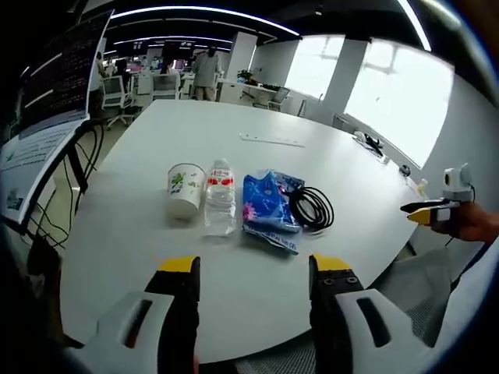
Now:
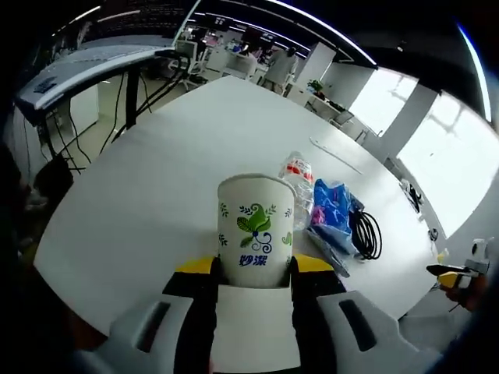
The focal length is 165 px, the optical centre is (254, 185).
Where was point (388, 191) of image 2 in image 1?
[338, 151]
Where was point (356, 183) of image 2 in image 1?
[297, 159]
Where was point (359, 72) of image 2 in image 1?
[284, 47]
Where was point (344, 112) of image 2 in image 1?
[280, 90]
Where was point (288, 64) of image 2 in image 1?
[212, 64]
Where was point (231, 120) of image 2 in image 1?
[160, 151]
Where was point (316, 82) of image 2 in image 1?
[245, 71]
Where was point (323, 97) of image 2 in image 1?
[255, 83]
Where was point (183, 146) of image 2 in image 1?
[127, 195]
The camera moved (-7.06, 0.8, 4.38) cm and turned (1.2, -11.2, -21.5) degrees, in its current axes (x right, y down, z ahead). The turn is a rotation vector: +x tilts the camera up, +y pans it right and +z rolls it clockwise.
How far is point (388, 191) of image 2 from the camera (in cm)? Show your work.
Match in image 1: (338, 151)
Lens distortion: too large to triangulate
Depth by eye ≈ 68.0 cm
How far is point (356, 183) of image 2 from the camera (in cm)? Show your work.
Match in image 1: (297, 159)
Lens distortion: too large to triangulate
Depth by eye ≈ 48.9 cm
